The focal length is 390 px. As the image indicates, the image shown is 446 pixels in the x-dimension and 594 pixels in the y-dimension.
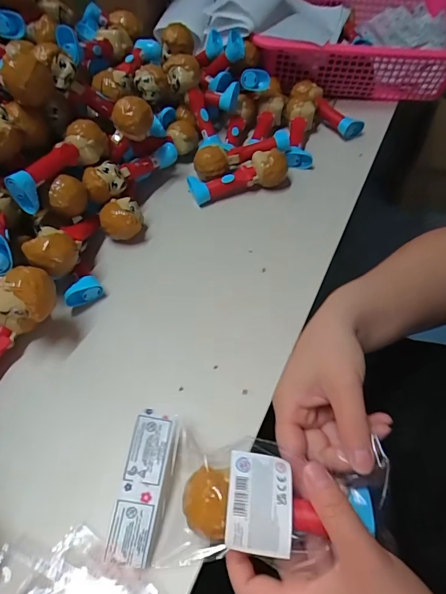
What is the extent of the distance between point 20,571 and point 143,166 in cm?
40.9

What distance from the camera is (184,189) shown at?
51.4 centimetres

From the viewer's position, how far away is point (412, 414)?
0.411m

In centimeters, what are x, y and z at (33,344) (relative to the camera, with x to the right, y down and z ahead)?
(-18.0, 4.5, 37.0)

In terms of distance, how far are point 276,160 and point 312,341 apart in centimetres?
26.0

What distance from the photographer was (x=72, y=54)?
1.493ft

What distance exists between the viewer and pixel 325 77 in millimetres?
611

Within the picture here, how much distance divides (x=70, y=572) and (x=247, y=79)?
57.1cm

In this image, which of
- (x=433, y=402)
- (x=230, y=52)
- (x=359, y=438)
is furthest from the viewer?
(x=230, y=52)

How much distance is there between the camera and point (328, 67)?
591 millimetres

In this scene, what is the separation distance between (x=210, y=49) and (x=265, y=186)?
287 mm

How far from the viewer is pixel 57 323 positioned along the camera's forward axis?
0.387m

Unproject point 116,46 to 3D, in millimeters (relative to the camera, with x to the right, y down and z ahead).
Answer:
(-138, -326, 508)

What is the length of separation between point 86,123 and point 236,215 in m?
0.194

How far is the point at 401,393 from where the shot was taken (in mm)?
425

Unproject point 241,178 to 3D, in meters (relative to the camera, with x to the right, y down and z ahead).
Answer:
(0.023, -0.148, 0.485)

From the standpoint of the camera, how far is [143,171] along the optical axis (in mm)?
485

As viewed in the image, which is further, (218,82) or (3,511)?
(218,82)

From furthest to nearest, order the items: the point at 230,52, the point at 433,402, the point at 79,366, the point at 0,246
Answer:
the point at 230,52 → the point at 433,402 → the point at 79,366 → the point at 0,246

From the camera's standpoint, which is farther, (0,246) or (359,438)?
(0,246)

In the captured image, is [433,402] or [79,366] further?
[433,402]

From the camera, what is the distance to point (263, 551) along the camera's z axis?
9.53 inches

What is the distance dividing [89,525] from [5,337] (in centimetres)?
17.5
